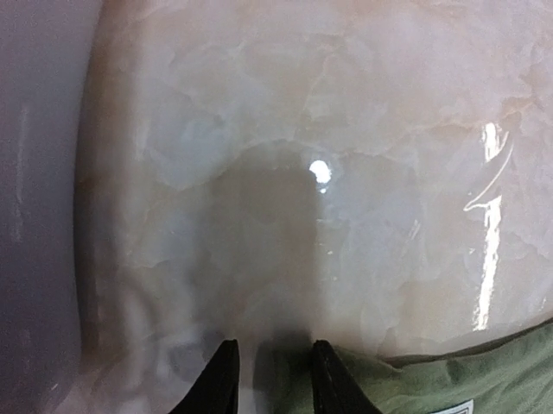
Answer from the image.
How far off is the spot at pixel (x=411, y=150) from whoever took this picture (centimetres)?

9.3 centimetres

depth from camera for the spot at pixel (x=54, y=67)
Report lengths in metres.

0.070 metres

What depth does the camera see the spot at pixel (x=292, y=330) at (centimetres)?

9.8 centimetres

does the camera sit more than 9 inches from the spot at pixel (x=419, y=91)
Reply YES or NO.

NO

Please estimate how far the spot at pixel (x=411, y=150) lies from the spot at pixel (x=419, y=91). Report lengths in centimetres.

2.3 centimetres

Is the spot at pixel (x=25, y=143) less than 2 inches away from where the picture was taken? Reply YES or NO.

NO

